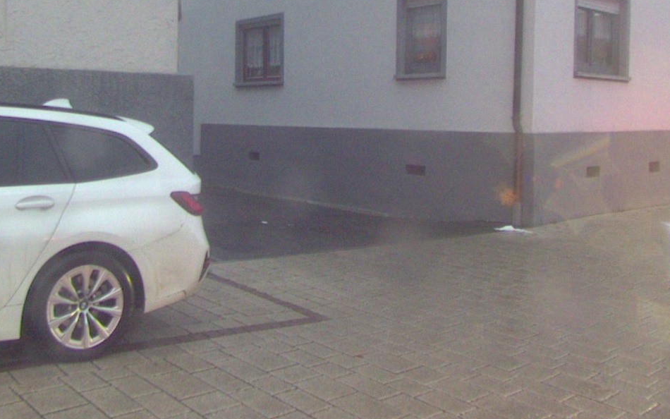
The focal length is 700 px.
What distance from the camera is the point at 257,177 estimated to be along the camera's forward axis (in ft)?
48.9

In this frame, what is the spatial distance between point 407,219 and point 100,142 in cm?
704

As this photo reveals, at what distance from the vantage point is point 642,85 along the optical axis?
13003mm

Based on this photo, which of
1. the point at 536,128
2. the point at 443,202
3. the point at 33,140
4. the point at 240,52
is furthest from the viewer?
the point at 240,52

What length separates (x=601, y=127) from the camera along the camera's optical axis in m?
11.9

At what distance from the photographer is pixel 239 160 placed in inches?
602

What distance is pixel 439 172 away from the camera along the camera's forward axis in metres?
11.7

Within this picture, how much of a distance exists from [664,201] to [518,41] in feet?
16.3

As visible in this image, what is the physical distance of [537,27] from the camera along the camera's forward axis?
34.2 feet

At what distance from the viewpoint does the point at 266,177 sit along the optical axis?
48.2 ft

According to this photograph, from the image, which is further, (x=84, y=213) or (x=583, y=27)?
(x=583, y=27)

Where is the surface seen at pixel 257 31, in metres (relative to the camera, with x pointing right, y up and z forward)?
(-1.66, 3.74, 15.03)

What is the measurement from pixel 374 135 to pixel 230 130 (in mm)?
4223

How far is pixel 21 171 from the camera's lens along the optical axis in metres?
3.62

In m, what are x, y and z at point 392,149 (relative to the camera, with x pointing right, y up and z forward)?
(0.95, 1.01, 12.31)

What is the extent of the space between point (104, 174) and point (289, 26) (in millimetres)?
10498

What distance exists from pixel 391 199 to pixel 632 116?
425 centimetres

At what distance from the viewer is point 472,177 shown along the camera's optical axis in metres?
11.3

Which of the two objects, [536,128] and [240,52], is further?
[240,52]

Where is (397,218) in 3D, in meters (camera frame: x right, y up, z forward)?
(0.90, -0.11, 10.93)

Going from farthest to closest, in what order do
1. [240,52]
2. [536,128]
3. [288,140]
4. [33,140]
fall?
[240,52] → [288,140] → [536,128] → [33,140]

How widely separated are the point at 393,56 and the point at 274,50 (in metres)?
3.44

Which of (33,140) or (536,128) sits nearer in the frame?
(33,140)
